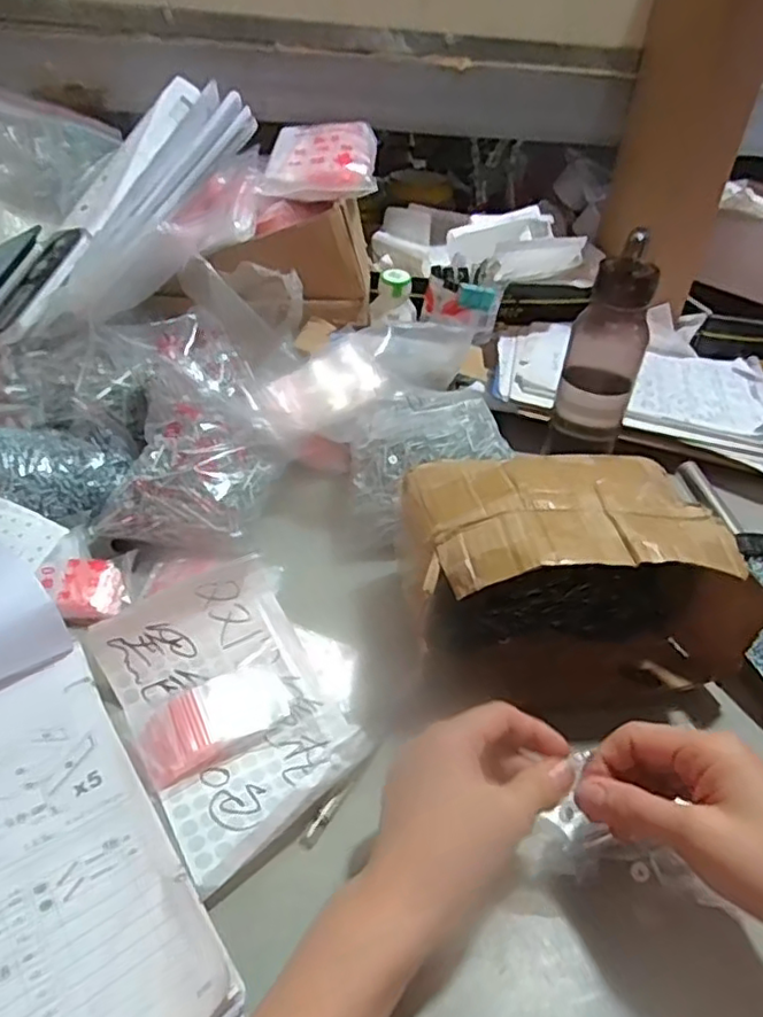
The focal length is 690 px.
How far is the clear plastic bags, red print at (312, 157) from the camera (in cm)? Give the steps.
Endpoints: (267, 162), (375, 162)
True span ≈ 11.8 cm
Span in the image = 375 - 267 = 108 px
Distance from the camera = focal length * true span / span in the image = 690 * 11.8 / 108 = 75.4 cm
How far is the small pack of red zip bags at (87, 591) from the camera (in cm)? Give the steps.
Endpoints: (56, 597), (128, 597)
True span ≈ 5.5 cm
Span in the image = 128 - 56 = 72 px
Distance from the camera = focal length * true span / span in the image = 690 * 5.5 / 72 = 52.7 cm
